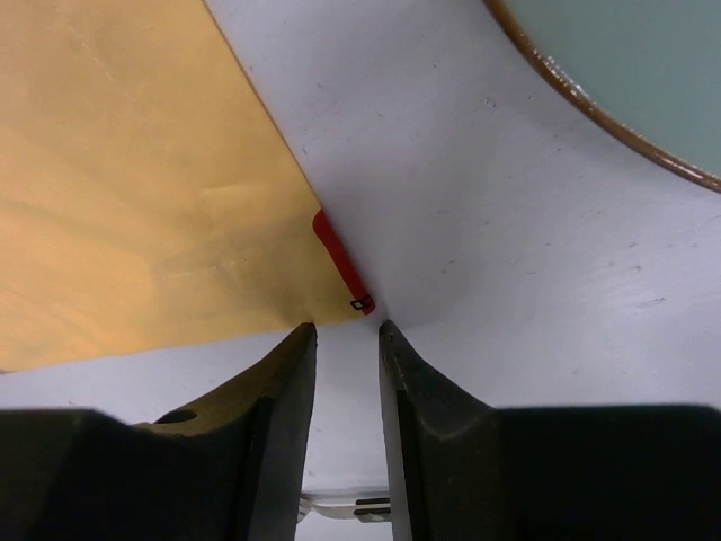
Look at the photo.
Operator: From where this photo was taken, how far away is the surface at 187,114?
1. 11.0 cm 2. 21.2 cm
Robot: 1
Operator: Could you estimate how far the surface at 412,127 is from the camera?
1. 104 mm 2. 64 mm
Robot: 1
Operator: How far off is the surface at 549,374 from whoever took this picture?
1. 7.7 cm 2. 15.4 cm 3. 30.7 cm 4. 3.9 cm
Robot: 2
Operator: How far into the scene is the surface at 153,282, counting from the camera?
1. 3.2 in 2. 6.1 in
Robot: 2
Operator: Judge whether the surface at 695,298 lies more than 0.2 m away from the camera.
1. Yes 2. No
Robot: 2
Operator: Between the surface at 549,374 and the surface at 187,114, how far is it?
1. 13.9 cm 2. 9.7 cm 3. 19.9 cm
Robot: 1
